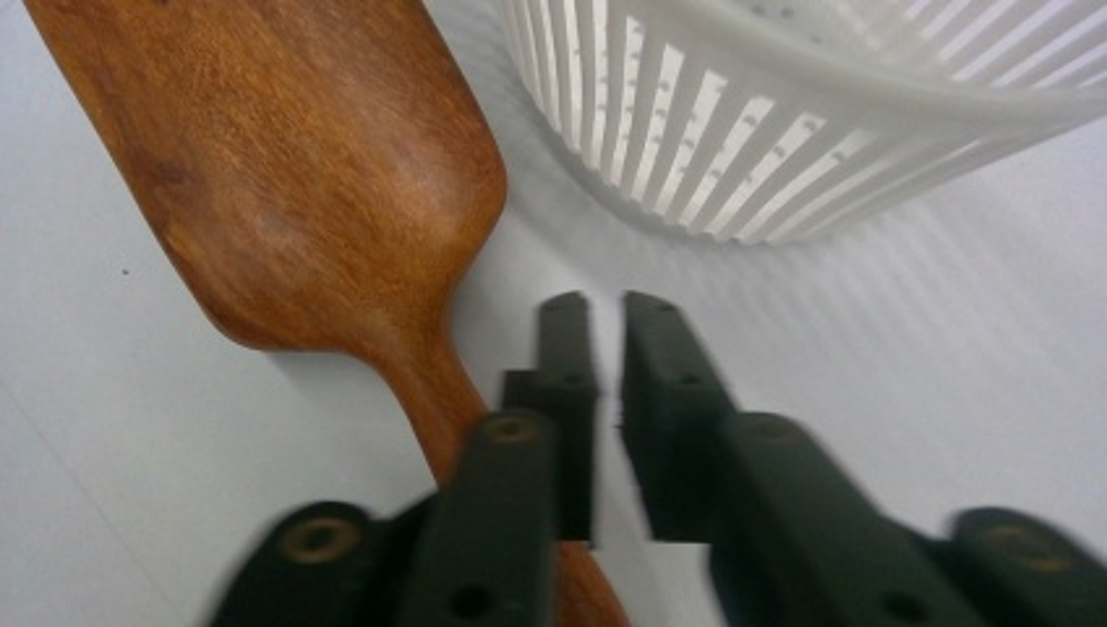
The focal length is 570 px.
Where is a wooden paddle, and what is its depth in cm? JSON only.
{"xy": [283, 111], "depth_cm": 12.4}
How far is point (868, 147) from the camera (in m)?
0.080
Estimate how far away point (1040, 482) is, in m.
0.145
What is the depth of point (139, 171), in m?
0.131
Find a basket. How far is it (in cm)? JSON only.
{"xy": [766, 116], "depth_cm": 8.0}
